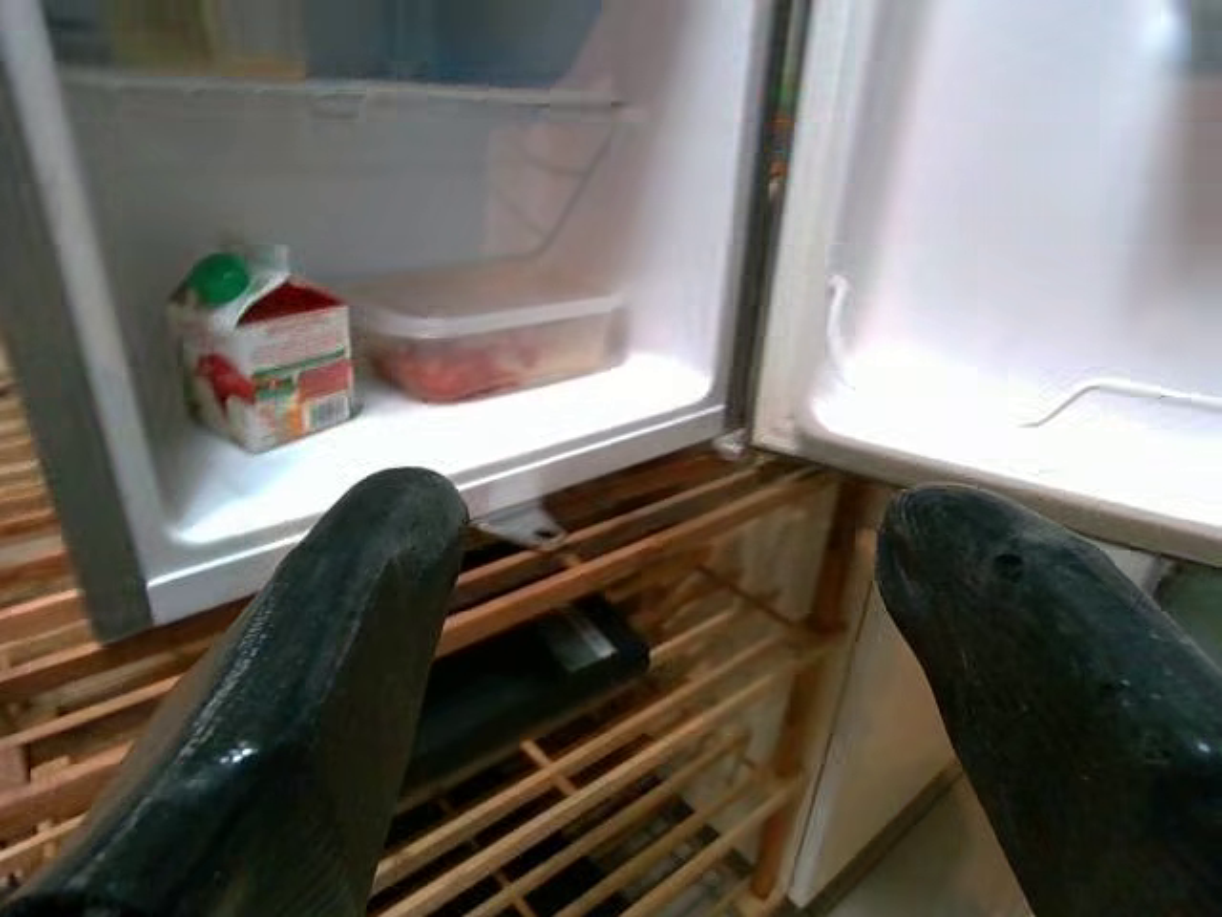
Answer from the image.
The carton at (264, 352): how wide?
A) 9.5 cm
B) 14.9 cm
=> A) 9.5 cm
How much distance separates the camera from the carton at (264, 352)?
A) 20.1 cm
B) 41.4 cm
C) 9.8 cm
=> B) 41.4 cm
